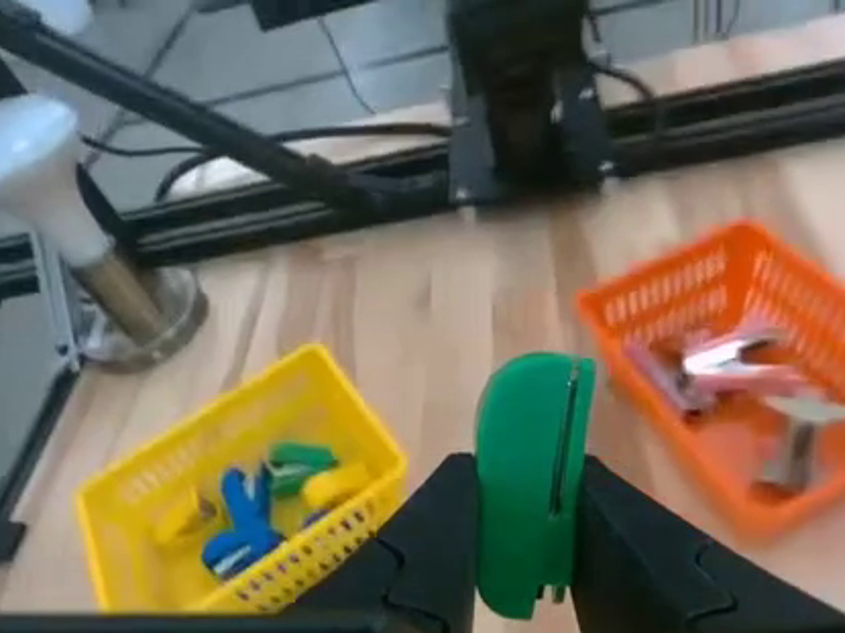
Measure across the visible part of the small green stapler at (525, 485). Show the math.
Physical size ≈ 3.9 cm
Endpoints: (509, 618), (542, 354)
Apparent size = √((542 - 509)² + (618 - 354)²) = 266 px
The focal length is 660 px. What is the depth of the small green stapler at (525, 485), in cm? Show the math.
Distance = focal length · physical size / apparent size = 660 · 3.9 / 266 = 9.7 cm
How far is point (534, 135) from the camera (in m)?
0.48
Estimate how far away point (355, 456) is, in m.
0.37
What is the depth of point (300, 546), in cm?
30.3
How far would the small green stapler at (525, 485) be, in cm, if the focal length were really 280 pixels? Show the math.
Distance = focal length · physical size / apparent size = 280 · 3.9 / 266 = 4.1 cm
